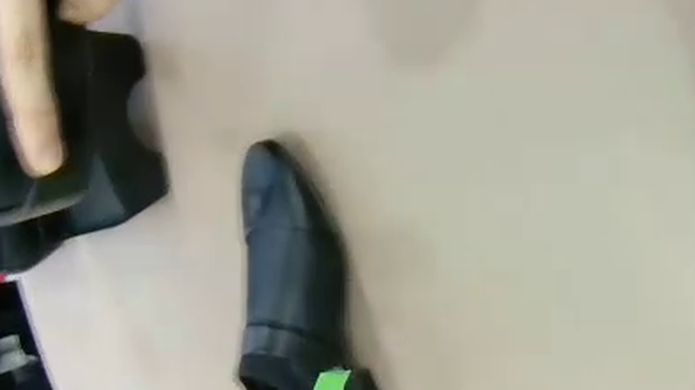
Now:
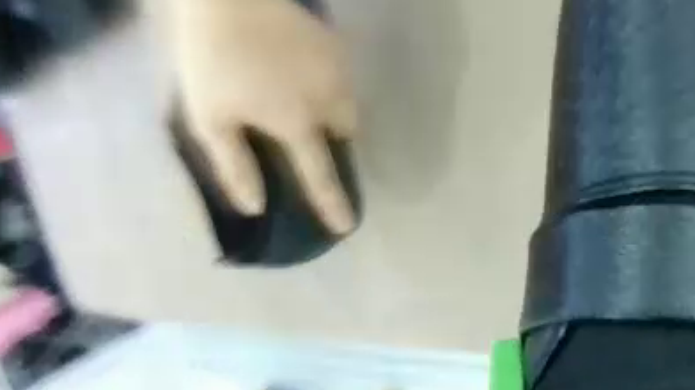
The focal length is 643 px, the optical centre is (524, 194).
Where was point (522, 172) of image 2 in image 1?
out of view
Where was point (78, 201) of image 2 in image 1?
[93, 373]
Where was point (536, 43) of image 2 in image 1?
[644, 284]
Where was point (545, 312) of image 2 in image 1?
on the gripper
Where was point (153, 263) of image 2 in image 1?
out of view
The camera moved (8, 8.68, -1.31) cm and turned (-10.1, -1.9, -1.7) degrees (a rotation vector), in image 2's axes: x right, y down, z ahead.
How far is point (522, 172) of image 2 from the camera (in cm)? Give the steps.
Same point in image 1: out of view, so can't triangulate
Depth by eye ≈ 44.7 cm
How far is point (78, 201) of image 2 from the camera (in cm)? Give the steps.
Same point in image 1: (93, 373)
Lens distortion: too large to triangulate
Depth by eye ≈ 78.0 cm
